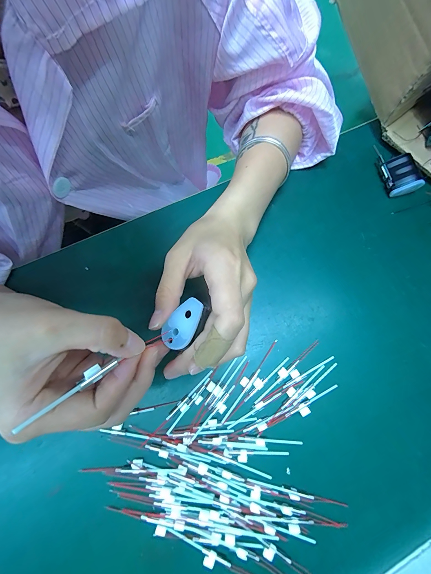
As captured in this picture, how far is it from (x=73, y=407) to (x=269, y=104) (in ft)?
0.99

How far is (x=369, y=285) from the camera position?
11.28 inches

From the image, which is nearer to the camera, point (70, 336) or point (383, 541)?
point (70, 336)

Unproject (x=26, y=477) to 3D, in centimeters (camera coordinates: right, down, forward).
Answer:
(-16.5, 16.7, 23.2)

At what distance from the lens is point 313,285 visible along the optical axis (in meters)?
0.29

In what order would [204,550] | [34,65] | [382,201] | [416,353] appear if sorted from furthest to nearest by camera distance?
[382,201]
[416,353]
[204,550]
[34,65]

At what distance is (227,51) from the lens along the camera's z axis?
0.727 ft

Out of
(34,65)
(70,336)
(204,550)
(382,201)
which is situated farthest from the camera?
(382,201)

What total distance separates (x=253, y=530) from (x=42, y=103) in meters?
0.37

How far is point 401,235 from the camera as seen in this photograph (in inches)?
11.71

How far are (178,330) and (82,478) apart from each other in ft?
0.59

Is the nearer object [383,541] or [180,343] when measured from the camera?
[180,343]

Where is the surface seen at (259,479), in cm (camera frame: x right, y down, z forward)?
(4.0, 17.2, 23.5)

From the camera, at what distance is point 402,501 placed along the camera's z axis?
0.24 m

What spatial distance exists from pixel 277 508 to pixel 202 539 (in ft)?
0.22

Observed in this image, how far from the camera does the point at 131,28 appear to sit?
0.601ft

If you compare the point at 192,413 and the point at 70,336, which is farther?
the point at 192,413

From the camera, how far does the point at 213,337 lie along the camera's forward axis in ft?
0.49

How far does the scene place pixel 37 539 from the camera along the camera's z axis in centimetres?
22.5

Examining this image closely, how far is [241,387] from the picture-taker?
253mm

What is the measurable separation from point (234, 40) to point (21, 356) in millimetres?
282

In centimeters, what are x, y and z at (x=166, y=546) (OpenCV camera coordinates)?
(-4.1, 21.9, 22.4)

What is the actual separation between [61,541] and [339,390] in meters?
0.28
